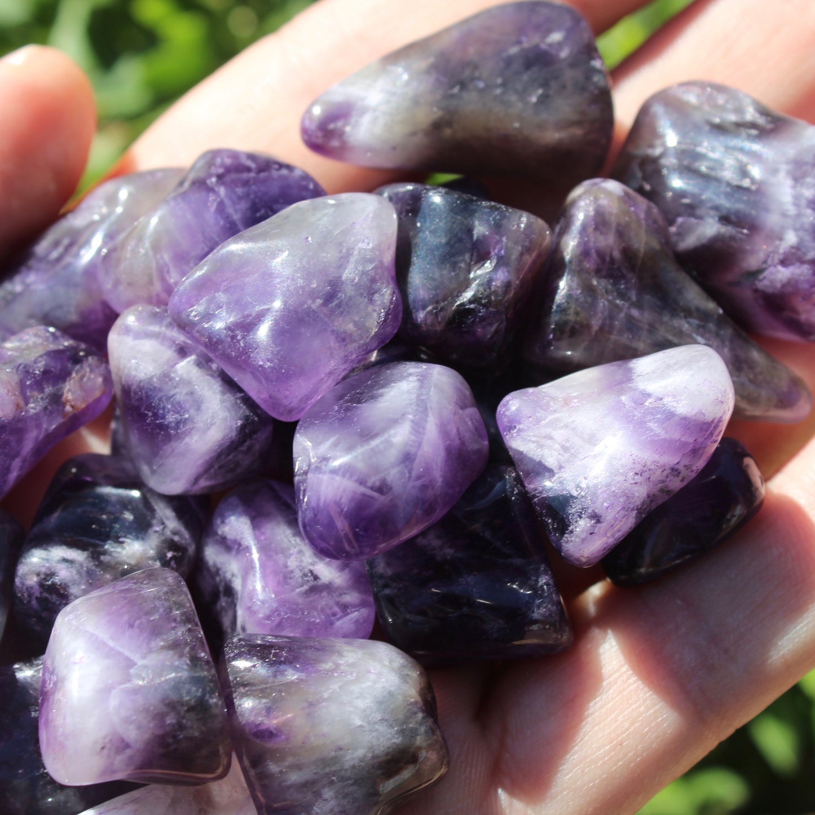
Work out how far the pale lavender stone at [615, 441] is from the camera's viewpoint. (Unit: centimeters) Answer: 12.0 centimetres
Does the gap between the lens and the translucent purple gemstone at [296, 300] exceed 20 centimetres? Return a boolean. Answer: false
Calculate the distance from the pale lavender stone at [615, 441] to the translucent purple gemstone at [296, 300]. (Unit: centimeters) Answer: 3.4 centimetres
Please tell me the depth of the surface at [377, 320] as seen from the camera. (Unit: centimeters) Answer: 12.6 centimetres
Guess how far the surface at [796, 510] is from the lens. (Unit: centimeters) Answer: 13.2 centimetres
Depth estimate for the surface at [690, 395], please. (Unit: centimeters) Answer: 12.1 centimetres
